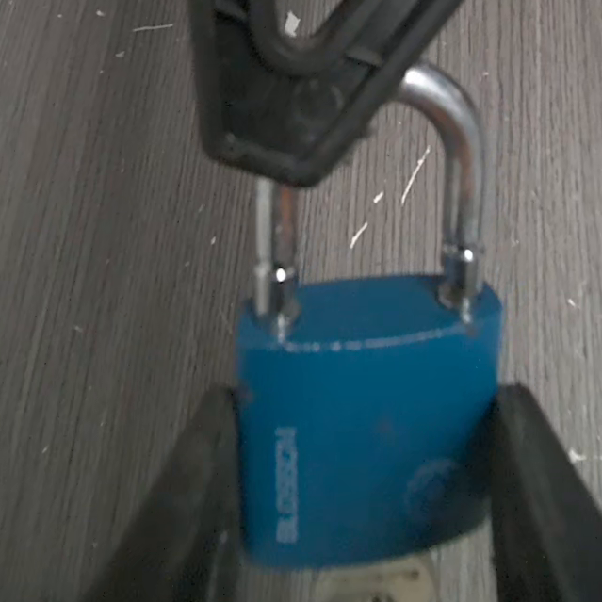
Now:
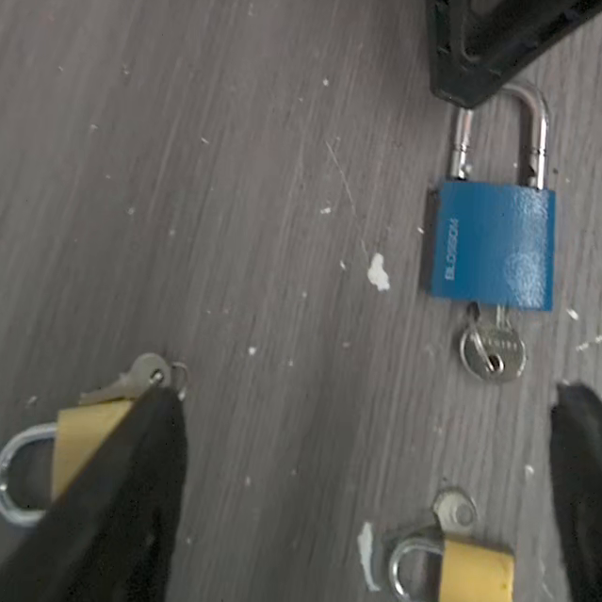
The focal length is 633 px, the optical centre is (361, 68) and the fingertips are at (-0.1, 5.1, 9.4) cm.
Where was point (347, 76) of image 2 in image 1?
[236, 231]
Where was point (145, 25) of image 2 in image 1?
[1, 198]
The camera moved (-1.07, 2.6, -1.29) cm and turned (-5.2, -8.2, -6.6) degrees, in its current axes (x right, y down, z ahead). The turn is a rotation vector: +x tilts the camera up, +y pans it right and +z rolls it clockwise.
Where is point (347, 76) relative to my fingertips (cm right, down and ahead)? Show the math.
Match in image 1: (236, 231)
Lens distortion: small, but non-square pixels can throw off triangulation
Depth by eye: about 24.1 cm
Right of the camera = (x - centre x) * depth / focal length = (347 - 361) * 24.1 / 633 = -0.5 cm
Down from the camera = (y - centre y) * depth / focal length = (76 - 68) * 24.1 / 633 = 0.3 cm
Offset = (right, down, depth) - fingertips = (-0.5, 0.3, 24.1) - (-0.1, 5.1, 9.4) = (-0.4, -4.8, 14.7) cm
Is that point where the fingertips would close? no
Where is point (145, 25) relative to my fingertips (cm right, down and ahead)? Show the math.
Match in image 1: (1, 198)
Lens distortion: small, but non-square pixels can throw off triangulation
Depth by eye: about 26.8 cm
Right of the camera = (x - centre x) * depth / focal length = (145 - 361) * 26.8 / 633 = -9.1 cm
Down from the camera = (y - centre y) * depth / focal length = (25 - 68) * 26.8 / 633 = -1.8 cm
Offset = (right, down, depth) - fingertips = (-9.1, -1.8, 26.8) - (-0.1, 5.1, 9.4) = (-9.0, -6.9, 17.4) cm
Is that point where the fingertips would close? no
